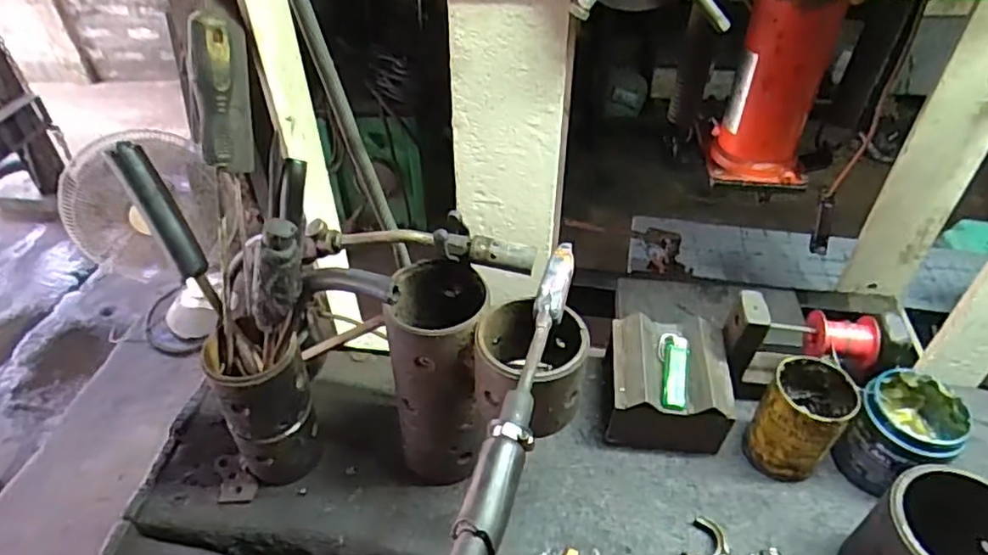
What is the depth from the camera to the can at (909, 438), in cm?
62.4
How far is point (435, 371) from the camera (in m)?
0.545
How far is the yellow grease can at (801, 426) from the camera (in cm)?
62.7
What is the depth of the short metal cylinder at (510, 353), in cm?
49.8
